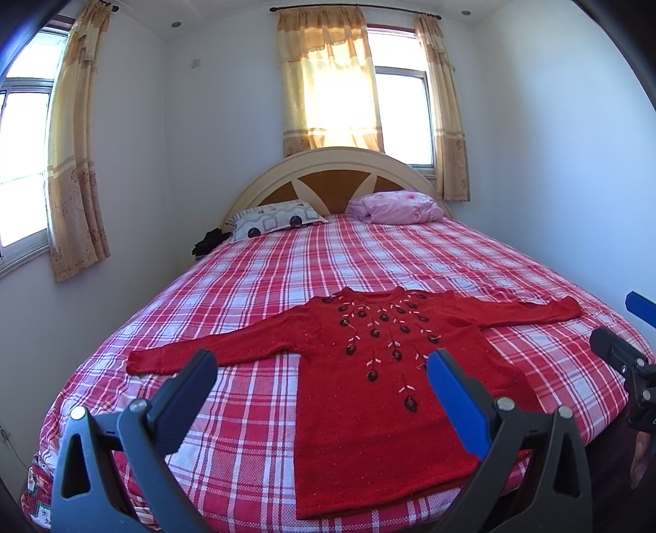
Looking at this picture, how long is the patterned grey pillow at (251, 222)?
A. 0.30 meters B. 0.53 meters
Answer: B
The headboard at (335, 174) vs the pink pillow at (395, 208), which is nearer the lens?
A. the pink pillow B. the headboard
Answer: A
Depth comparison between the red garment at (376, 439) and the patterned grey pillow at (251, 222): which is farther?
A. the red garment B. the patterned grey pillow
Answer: B
